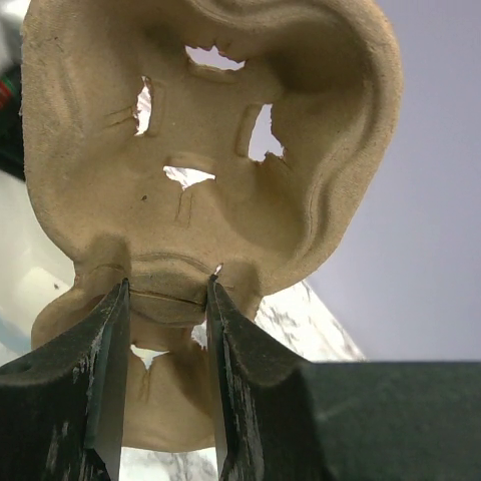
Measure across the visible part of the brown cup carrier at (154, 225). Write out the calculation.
Physical span ≈ 10.0 cm
Edges: (41, 225), (347, 225)
Apparent span = 347 − 41 = 306 px
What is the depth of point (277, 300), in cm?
71.6
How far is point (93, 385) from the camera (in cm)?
8.1
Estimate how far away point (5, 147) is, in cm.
30.7
